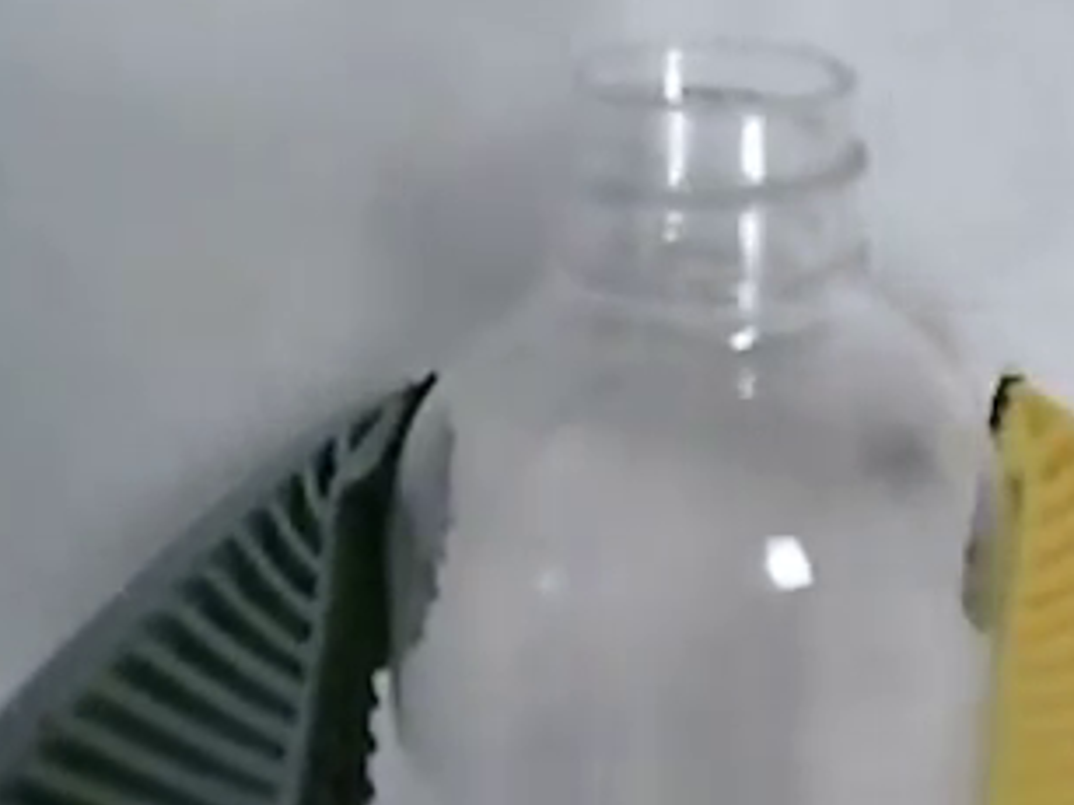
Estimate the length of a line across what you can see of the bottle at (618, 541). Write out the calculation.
True size ≈ 4.8 cm
Edge pixels: (396, 537), (976, 550)
Size in the image = √((976 − 396)² + (550 − 537)²) = 580 px
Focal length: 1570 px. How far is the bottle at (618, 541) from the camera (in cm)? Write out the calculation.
Depth = focal length × true size / size in the image = 1570 × 4.8 / 580 = 13.0 cm
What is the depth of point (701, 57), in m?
0.124
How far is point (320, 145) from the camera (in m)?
0.127
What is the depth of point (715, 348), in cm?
13.2
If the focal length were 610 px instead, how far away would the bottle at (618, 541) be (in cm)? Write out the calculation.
Depth = focal length × true size / size in the image = 610 × 4.8 / 580 = 5.0 cm
